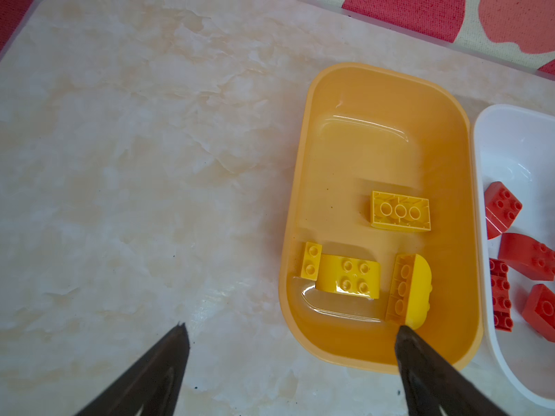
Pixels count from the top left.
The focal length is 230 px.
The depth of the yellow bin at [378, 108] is 256 mm.
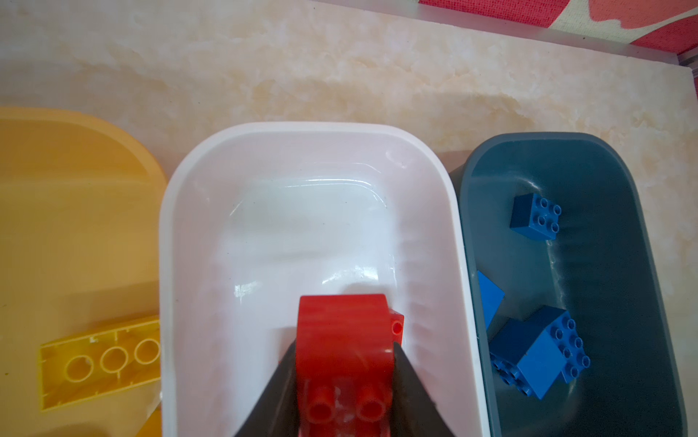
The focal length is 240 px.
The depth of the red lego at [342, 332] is 77 mm.
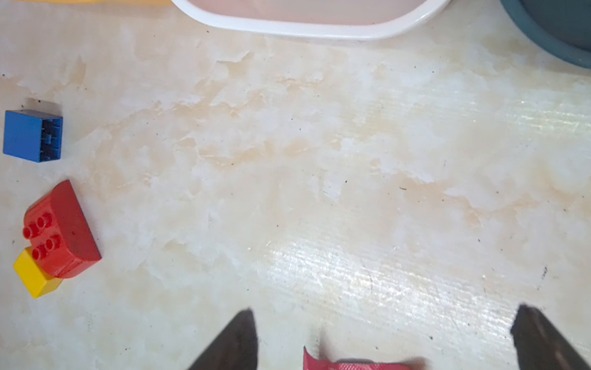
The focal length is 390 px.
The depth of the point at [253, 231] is 281 mm.
